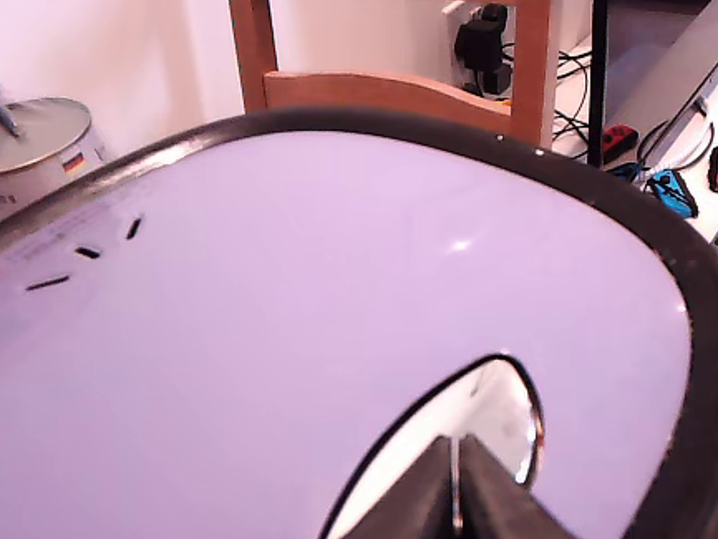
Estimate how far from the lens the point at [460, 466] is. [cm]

11.7 centimeters

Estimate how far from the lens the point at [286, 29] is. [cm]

73.0 centimeters

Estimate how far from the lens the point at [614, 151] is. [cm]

85.2 centimeters

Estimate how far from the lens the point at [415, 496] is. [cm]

10.5 centimeters

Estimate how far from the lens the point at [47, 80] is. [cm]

58.7 centimeters

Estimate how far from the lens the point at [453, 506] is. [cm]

11.4 centimeters

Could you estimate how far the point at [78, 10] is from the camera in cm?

59.0 centimeters

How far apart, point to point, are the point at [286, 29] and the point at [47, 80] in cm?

23.3 centimeters

